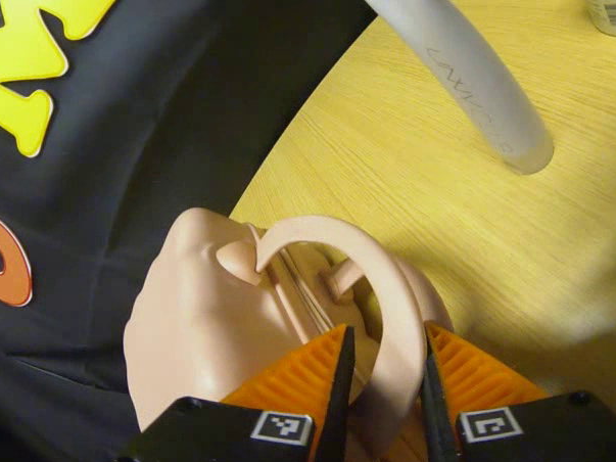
true distance pixel (232, 107) to pixel (591, 294): 0.462 meters
closer: pixel (232, 107) or pixel (336, 194): pixel (336, 194)
camera range to pixel (591, 294): 0.125 meters
distance from camera to pixel (195, 239): 0.180 meters
pixel (273, 143) distance from lens: 0.479 meters
pixel (570, 125) observed depth: 0.157 meters
